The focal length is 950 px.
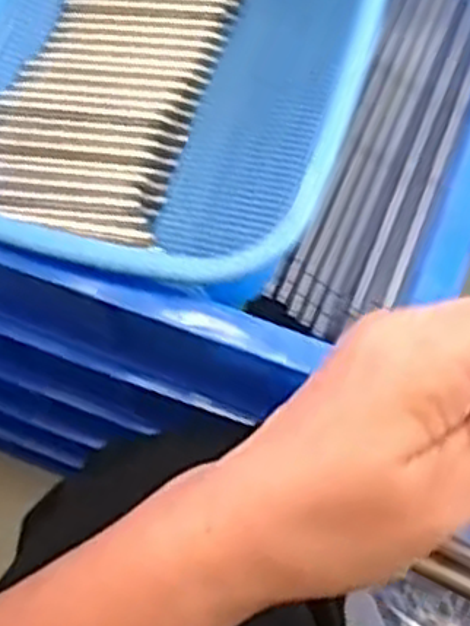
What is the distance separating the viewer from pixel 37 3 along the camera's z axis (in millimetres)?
521

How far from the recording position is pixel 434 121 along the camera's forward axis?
514 millimetres

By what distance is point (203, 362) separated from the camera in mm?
495

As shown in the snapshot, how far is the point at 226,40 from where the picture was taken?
0.53m

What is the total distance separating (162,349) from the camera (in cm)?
50.0

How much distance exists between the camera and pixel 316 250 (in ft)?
1.58

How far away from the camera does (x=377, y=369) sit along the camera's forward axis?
272mm

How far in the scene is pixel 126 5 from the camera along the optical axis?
53.9 cm

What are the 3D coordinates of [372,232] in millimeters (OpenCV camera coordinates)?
(71, -42, 487)

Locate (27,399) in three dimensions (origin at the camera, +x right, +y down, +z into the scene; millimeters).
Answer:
(-167, 67, 774)

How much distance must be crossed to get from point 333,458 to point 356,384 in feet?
0.07

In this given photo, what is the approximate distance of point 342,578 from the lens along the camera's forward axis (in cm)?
27.9

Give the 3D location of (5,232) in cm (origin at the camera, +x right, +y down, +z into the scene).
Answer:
(-10.6, -3.8, 43.6)
